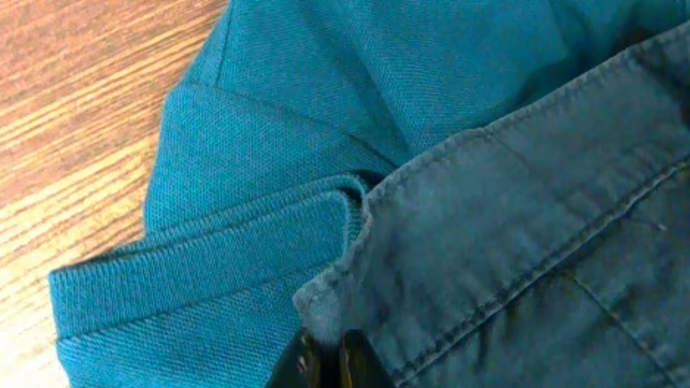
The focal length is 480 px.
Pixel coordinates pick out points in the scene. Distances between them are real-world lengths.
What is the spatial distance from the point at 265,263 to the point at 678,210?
11.4 cm

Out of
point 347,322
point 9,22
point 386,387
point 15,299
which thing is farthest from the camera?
point 9,22

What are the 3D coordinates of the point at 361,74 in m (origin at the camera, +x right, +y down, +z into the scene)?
(0.005, -0.037, 0.146)

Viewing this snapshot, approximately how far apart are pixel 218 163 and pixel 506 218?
8.4 cm

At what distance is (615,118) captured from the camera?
0.142 m

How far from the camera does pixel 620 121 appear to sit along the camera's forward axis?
0.142 meters

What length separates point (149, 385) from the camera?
0.411ft

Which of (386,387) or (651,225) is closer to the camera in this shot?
(386,387)

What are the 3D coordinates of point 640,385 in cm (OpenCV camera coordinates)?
(7.1, 4.6, 11.6)

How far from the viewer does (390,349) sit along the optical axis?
0.124 m

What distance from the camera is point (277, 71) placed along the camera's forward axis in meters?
0.147

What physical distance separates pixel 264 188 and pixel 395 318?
0.051m

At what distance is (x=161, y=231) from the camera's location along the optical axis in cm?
13.6

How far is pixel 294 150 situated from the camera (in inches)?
5.50

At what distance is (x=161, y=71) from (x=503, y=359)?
0.138 meters

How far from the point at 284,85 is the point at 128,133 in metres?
0.054

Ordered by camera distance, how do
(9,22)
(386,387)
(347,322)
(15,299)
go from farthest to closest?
1. (9,22)
2. (15,299)
3. (347,322)
4. (386,387)

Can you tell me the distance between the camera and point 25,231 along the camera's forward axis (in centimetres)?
14.3

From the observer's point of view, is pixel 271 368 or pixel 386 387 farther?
pixel 271 368

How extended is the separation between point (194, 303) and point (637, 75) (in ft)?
0.481

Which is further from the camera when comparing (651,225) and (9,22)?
(9,22)

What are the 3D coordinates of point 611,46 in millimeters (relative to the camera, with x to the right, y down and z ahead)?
(87, -48, 154)

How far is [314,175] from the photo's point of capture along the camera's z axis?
0.454 ft
